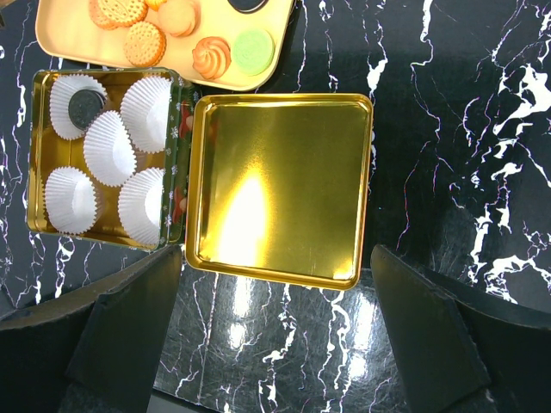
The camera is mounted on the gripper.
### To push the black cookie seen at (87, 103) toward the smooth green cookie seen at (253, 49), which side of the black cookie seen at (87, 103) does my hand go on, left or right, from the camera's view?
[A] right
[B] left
[B]

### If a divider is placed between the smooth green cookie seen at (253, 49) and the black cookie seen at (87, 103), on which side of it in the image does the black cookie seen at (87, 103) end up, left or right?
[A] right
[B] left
[B]

